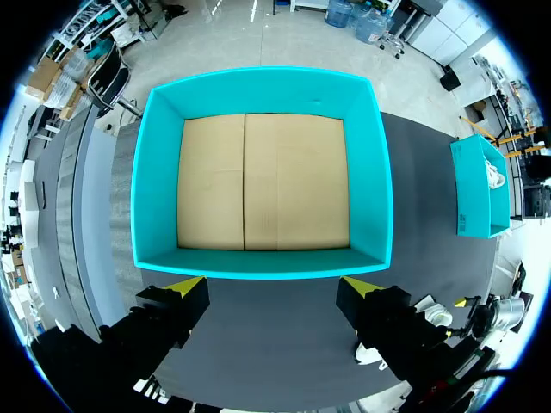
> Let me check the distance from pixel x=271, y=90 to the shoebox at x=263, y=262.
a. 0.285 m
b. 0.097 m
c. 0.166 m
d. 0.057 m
a
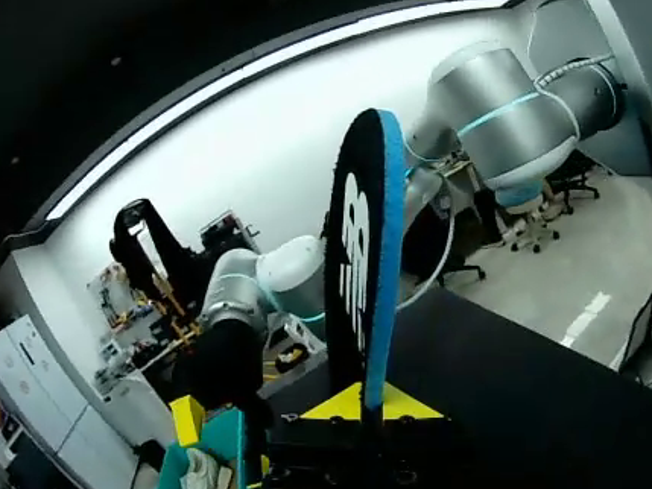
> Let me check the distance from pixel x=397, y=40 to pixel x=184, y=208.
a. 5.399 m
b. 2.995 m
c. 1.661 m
b
